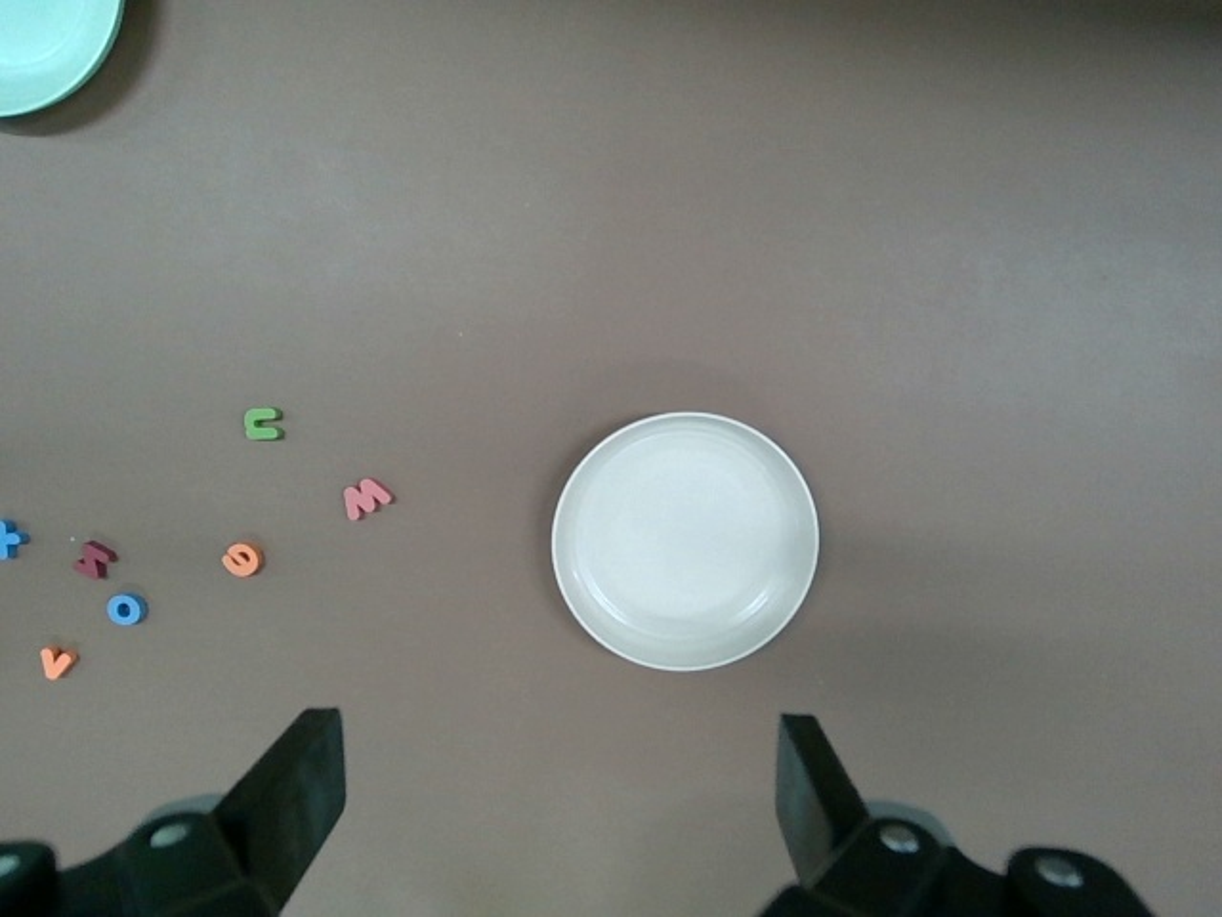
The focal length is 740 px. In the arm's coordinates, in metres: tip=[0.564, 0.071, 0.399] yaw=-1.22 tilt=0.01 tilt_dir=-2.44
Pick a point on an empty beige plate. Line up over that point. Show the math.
Empty beige plate: pixel (686, 543)
Where the gripper would land: (593, 475)
Gap right in the picture ~ 0.069 m
Gap up in the picture ~ -0.055 m
Picture right, in the arm's axes = (cos(yaw), sin(yaw)) = (cos(-1.22), sin(-1.22)) = (0.344, -0.939)
Picture up, in the arm's axes = (-sin(yaw), cos(yaw)) = (0.939, 0.344)
Move = gap right * picture right + gap up * picture up = 0.069 * (0.344, -0.939) + (-0.055) * (0.939, 0.344) = (-0.028, -0.084) m
New position = tip + move = (0.564, 0.071) + (-0.028, -0.084) = (0.536, -0.013) m
Length of the move = sqrt((-0.028)**2 + (-0.084)**2) = 0.089 m
Already lined up (within 0.02 m)? 0.089 >= 0.02, so no
